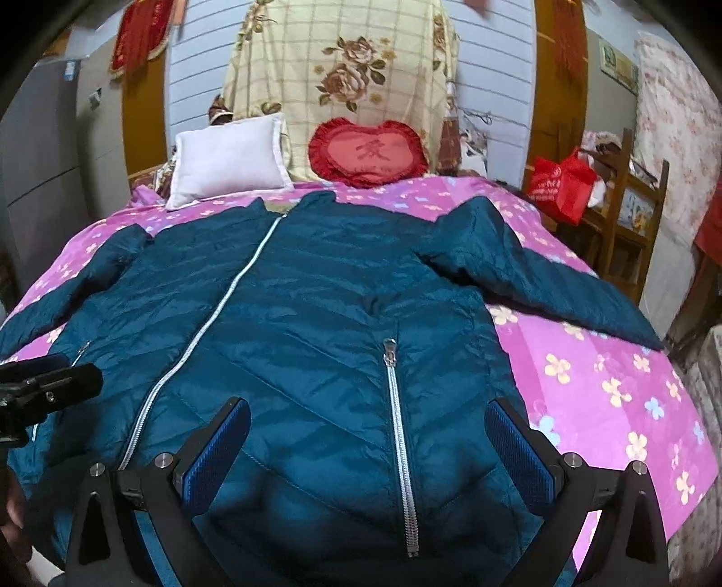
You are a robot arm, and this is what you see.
The silver pocket zip at (399, 434) is at a depth of 16.6cm.
From where the picture was taken, the white pillow at (225, 158) is about 69.8cm away.
Of the red heart-shaped cushion at (367, 151) and the spot at pixel (538, 305), the one farther from the camera is the red heart-shaped cushion at (367, 151).
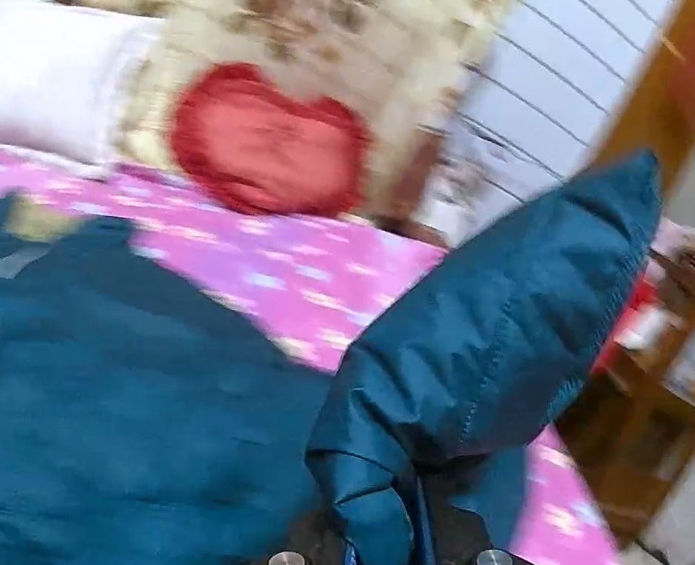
The sheet at (298, 269) is at a depth of 64.0cm.
From where the picture was taken, the jacket at (1, 393) is about 21.0cm away.
Of the spot at pixel (495, 308) and the spot at pixel (391, 148), the one farther from the camera is the spot at pixel (391, 148).
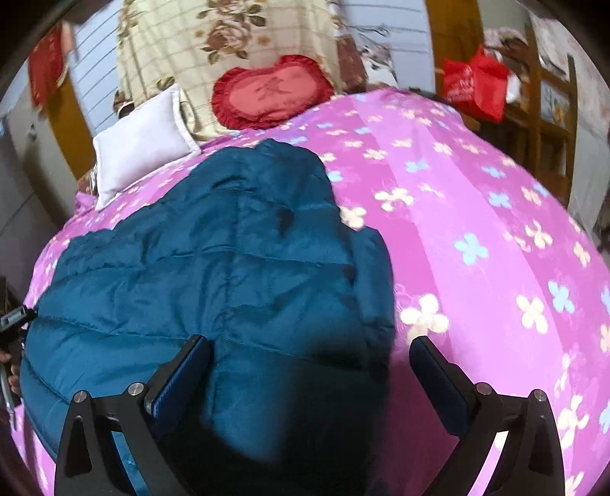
The spot at pixel (193, 122) is at a depth of 66.1cm.
From where the picture was taken, the jacket at (229, 260) is about 13.3cm away.
Of the white pillow at (141, 149) and the red heart cushion at (271, 92), the one farther from the camera is the red heart cushion.
